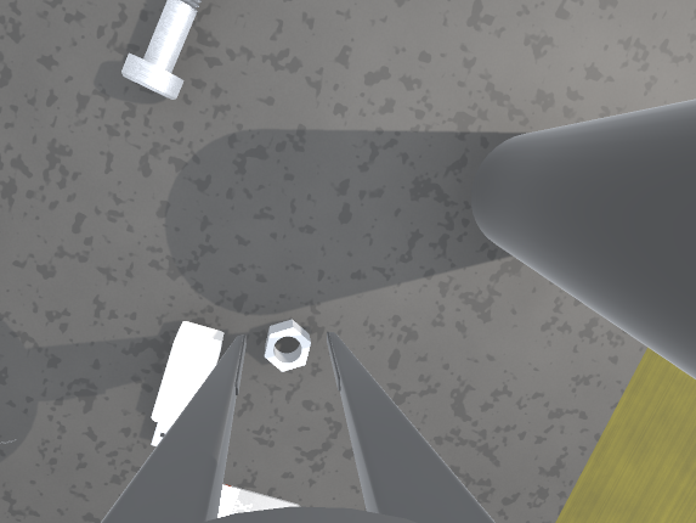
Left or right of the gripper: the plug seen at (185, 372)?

left

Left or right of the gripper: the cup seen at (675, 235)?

right

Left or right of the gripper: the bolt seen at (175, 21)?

left

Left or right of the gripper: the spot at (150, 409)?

left

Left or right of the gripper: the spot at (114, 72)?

left

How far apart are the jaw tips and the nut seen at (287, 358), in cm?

1.1

